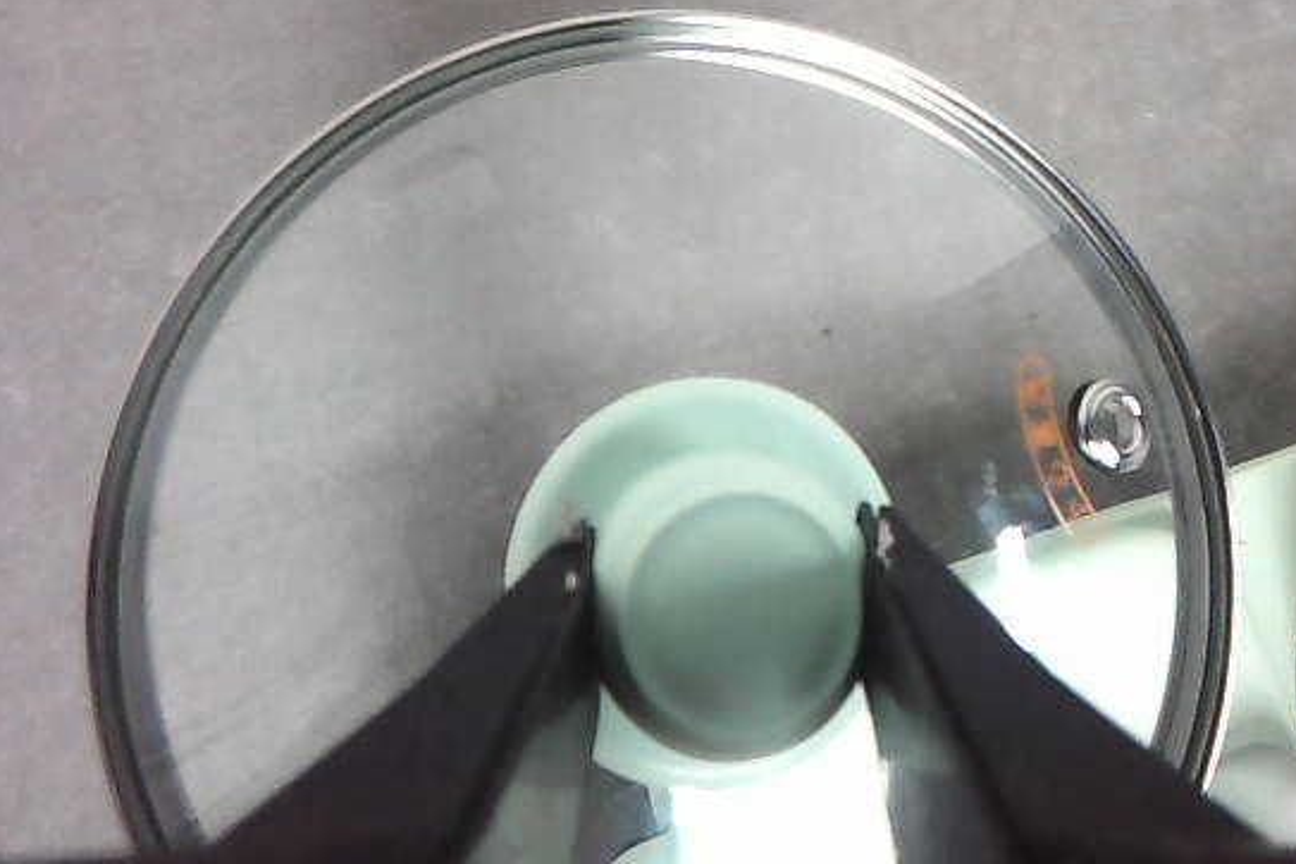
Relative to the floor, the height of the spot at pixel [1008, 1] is 0 cm.
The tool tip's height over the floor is 25 cm.
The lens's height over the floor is 37 cm.
